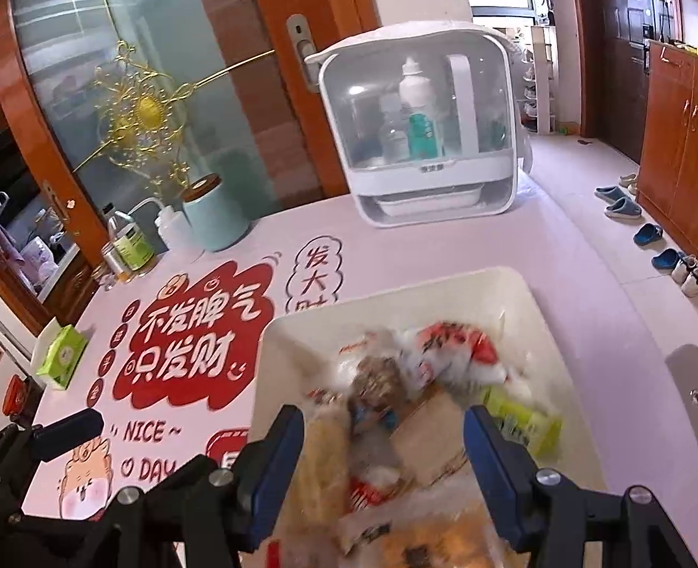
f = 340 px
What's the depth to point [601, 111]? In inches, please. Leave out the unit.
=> 80.1
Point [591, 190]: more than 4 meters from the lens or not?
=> No.
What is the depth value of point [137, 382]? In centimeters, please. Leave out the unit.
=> 44.2
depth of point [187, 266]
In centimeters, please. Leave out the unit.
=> 64.5
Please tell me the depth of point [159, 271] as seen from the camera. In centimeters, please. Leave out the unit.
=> 68.7
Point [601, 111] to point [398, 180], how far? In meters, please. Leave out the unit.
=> 2.995
